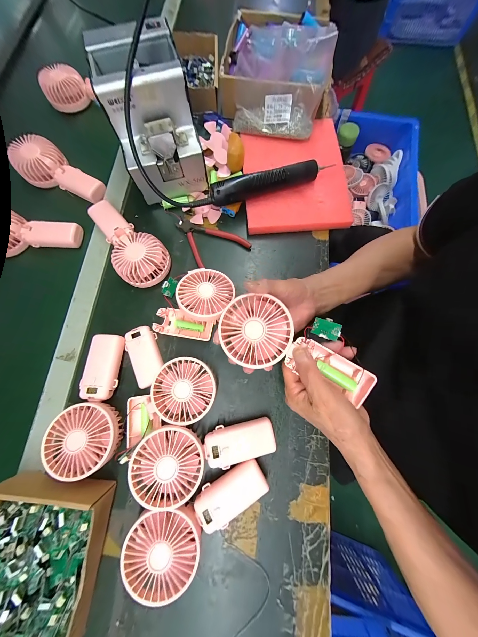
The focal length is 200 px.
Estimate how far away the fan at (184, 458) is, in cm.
27.5
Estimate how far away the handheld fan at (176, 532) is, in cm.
25.9
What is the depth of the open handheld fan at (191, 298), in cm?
32.2
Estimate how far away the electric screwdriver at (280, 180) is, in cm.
37.2
